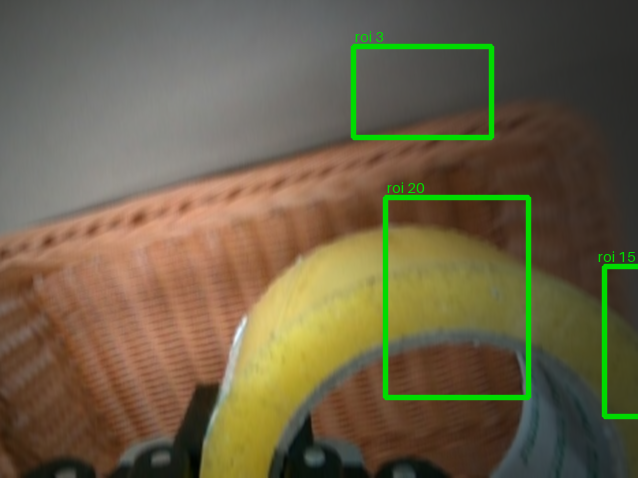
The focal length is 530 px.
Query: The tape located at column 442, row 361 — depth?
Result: 32.5 cm
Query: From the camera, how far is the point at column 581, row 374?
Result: 11.6 cm
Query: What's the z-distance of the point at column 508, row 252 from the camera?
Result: 29.7 cm
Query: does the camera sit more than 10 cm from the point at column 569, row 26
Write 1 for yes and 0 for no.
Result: 1
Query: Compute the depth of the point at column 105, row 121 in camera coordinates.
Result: 27.6 cm
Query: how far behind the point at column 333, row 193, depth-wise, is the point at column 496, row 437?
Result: 5.5 cm
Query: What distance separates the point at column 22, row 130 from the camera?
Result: 27.8 cm
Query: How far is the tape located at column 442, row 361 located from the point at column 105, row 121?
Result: 23.8 cm
